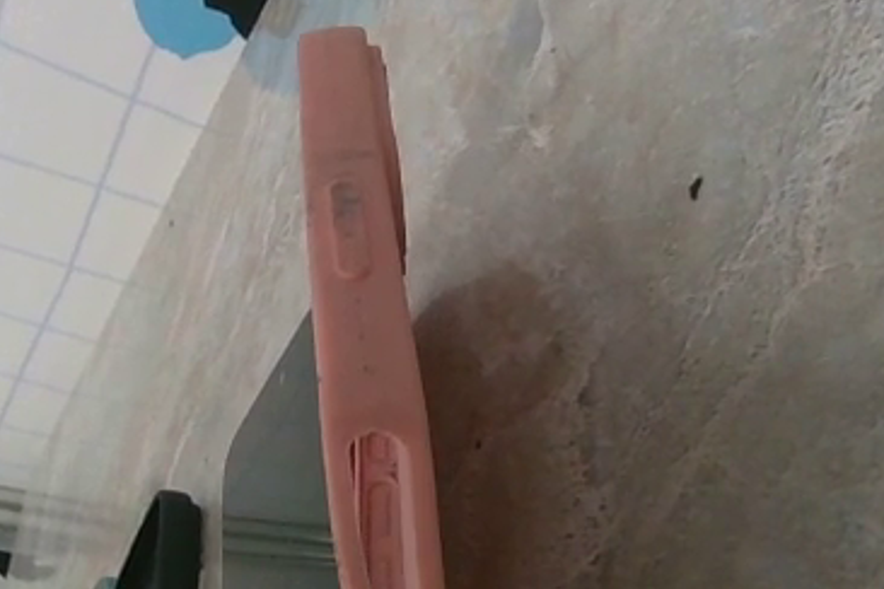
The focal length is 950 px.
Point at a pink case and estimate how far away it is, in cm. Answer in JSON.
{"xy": [368, 368], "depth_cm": 9.6}
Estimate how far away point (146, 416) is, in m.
0.418
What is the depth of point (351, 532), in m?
0.088
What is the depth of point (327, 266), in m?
0.105
